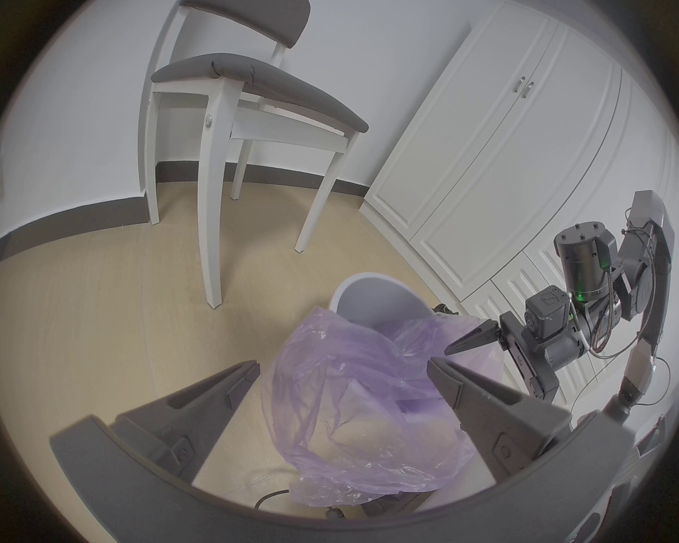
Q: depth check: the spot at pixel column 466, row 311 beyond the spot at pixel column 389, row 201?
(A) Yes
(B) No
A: B
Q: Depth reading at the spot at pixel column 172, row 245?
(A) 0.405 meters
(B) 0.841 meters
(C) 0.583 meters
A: A
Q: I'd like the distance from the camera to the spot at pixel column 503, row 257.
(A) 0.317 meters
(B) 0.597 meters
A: B
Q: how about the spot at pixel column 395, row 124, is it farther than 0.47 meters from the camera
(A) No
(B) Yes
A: B
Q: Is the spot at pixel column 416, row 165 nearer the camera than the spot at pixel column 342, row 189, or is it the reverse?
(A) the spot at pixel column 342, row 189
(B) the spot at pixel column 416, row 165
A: B
